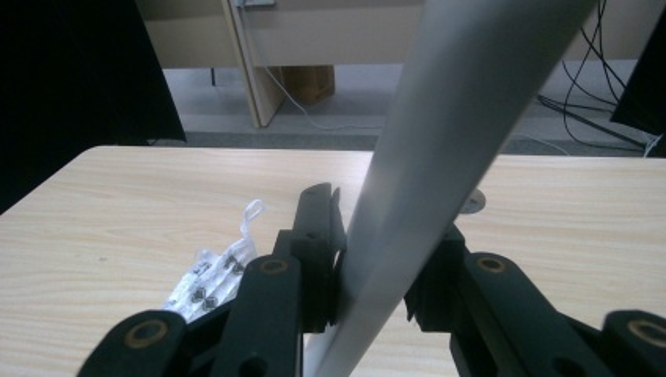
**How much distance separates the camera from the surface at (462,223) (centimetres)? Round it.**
Estimated at 34 cm.

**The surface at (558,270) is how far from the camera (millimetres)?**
It's about 293 mm away.

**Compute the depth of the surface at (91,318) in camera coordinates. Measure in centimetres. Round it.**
Around 30 cm.

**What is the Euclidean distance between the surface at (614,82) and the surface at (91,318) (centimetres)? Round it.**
About 196 cm apart.

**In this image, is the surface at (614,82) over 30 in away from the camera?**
yes

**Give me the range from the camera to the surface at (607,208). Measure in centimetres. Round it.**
Roughly 34 cm.

